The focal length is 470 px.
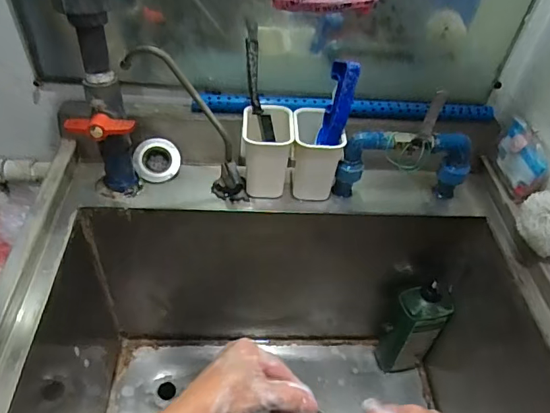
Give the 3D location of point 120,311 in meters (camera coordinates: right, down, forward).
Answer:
(-0.343, 0.233, 1.046)

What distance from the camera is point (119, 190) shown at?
691 mm

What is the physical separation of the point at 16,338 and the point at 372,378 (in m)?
0.654

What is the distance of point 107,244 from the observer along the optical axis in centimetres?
103.1

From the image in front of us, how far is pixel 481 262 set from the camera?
2.391ft

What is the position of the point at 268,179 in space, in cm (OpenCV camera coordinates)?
(-0.9, -4.0, 68.8)

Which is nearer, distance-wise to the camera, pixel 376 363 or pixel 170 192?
pixel 170 192

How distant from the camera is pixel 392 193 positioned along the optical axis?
751 millimetres

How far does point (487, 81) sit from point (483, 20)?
100 mm

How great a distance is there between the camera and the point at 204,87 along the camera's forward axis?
0.742 m

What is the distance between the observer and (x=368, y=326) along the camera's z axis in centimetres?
96.0

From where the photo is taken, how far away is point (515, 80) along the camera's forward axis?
743 millimetres

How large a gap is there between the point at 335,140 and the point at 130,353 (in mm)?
594

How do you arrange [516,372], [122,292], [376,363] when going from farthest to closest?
[122,292]
[376,363]
[516,372]

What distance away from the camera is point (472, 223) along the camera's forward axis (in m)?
0.751

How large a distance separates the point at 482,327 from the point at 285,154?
0.412 m

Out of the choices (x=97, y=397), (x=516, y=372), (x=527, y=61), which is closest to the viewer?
(x=516, y=372)

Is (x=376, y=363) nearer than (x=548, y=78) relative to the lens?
No

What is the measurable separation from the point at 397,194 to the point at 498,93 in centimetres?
24.0

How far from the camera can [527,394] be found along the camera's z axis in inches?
24.76

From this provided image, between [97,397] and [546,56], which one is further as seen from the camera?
[97,397]

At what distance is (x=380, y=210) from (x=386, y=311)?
303 millimetres

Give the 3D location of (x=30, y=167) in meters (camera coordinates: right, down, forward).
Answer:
(-0.422, -0.067, 0.813)
